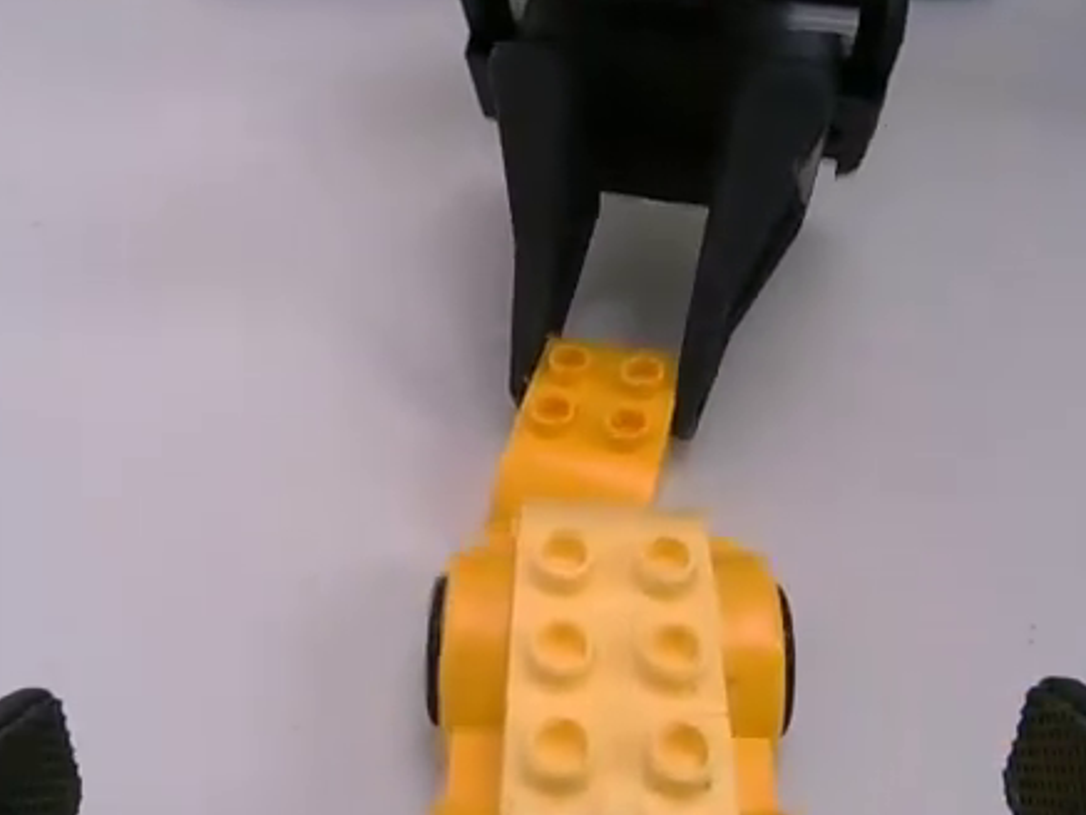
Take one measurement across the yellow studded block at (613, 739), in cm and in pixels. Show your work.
True size ≈ 3.1 cm
Opposite edges: (505, 739), (731, 739)
Apparent size = 731 − 505 = 226 px
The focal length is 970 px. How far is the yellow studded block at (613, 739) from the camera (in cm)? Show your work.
Depth = focal length × true size / apparent size = 970 × 3.1 / 226 = 13.3 cm
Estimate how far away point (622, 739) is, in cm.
13.3
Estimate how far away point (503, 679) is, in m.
0.15
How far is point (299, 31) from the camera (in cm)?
39.4
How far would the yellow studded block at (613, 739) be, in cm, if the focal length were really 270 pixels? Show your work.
Depth = focal length × true size / apparent size = 270 × 3.1 / 226 = 3.7 cm
